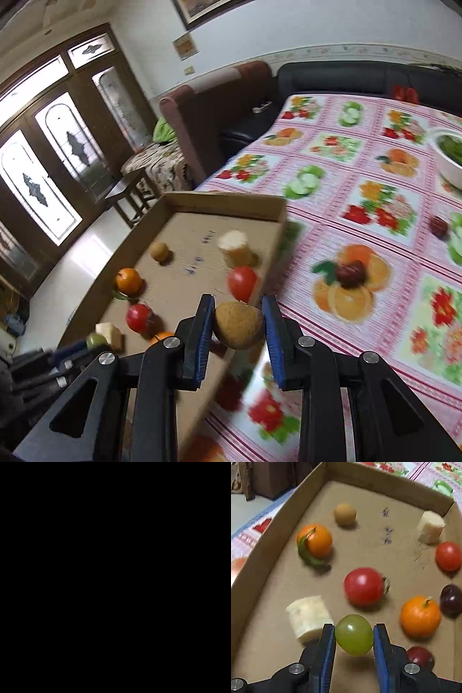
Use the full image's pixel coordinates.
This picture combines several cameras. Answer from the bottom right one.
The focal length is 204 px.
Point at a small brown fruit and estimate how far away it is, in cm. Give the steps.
Pixel: (345, 513)
Opposite edges: (333, 515), (356, 515)
Apparent size = 356 - 333 = 23 px
True size ~ 2.6 cm
Depth = focal length * true size / apparent size = 204 * 2.6 / 23 = 23.1 cm
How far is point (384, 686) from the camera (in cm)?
7.8
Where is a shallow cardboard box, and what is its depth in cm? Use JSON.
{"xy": [232, 592], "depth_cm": 13.0}
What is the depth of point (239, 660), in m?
0.136
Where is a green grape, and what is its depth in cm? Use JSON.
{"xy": [354, 634], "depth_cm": 11.5}
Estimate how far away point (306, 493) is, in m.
0.230
